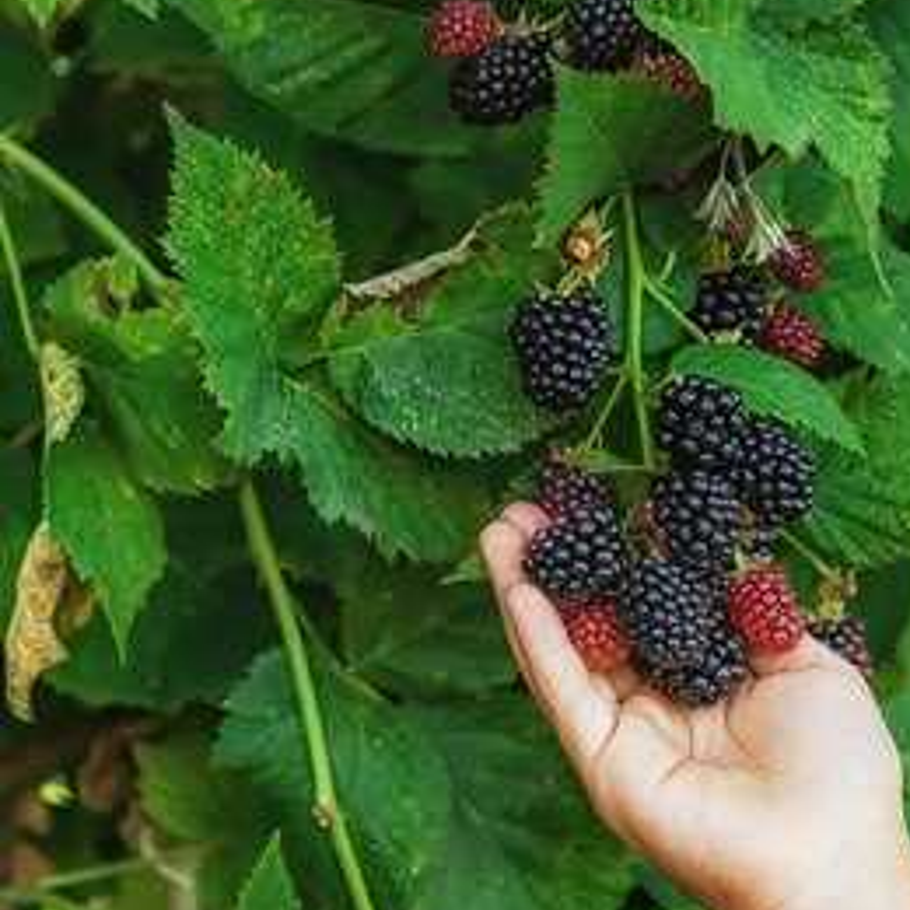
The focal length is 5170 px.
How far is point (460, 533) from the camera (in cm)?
119.9
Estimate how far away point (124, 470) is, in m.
1.189
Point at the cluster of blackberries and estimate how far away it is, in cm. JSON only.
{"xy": [684, 551], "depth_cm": 114.9}
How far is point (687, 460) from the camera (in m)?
1.148
